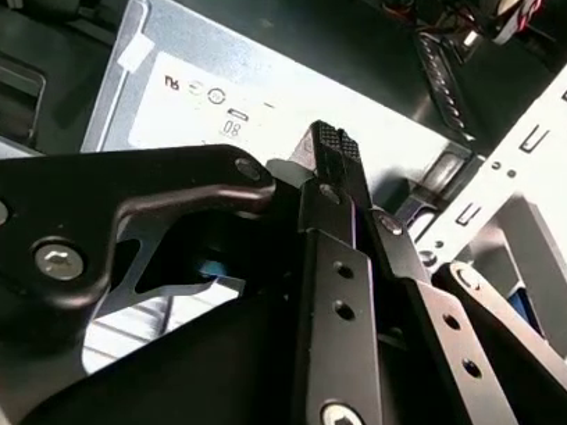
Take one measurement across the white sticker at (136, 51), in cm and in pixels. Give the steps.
Physical span ≈ 1.5 cm
Edges: (123, 68), (147, 37)
Span in pixels = √((147 − 123)² + (68 − 37)²) = 39 px
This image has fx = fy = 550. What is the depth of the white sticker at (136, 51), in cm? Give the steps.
Distance from the camera = focal length × physical span / span in pixels = 550 × 1.5 / 39 = 21.2 cm
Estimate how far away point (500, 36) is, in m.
0.186
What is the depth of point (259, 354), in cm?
7.9
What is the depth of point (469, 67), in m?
0.283
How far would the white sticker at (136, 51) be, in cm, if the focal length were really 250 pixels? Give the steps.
Distance from the camera = focal length × physical span / span in pixels = 250 × 1.5 / 39 = 9.6 cm
